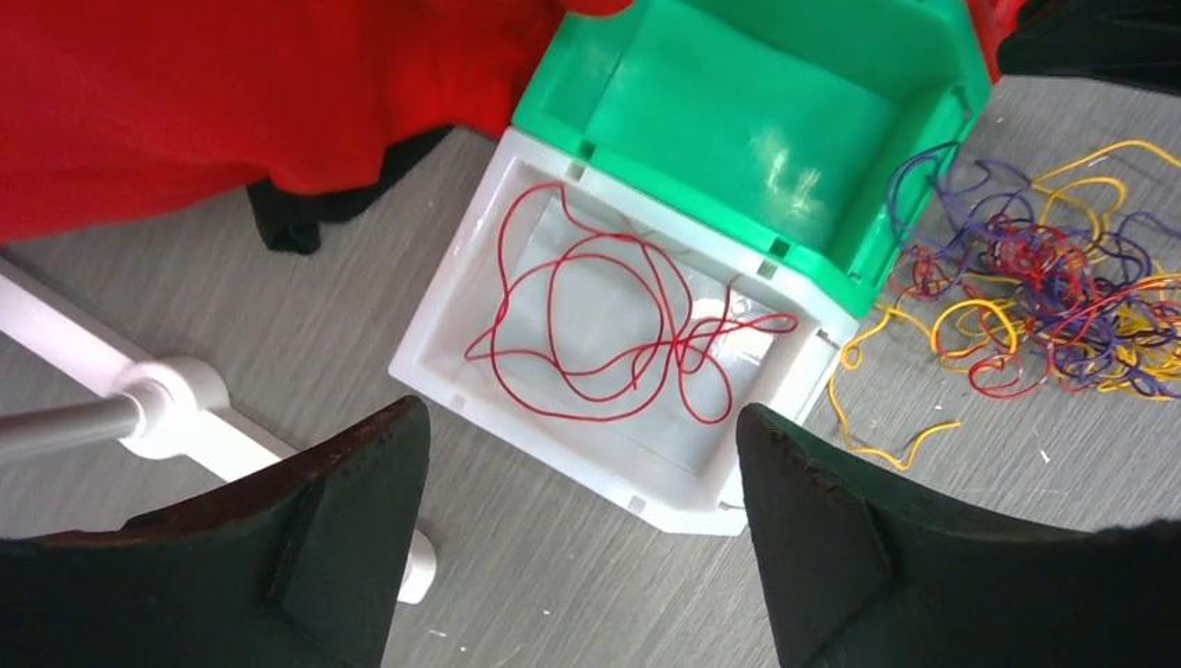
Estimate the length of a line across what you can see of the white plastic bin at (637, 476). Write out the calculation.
Real size ≈ 11.8 cm
Opposite edges: (558, 469), (687, 219)
Apparent size = √((687 - 558)² + (469 - 219)²) = 281 px
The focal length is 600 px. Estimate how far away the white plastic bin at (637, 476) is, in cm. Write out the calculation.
Depth = focal length · real size / apparent size = 600 · 11.8 / 281 = 25.2 cm
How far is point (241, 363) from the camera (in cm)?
35.9
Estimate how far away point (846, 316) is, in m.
0.272
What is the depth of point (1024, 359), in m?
0.305
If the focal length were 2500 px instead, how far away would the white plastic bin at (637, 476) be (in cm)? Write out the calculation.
Depth = focal length · real size / apparent size = 2500 · 11.8 / 281 = 105.0 cm
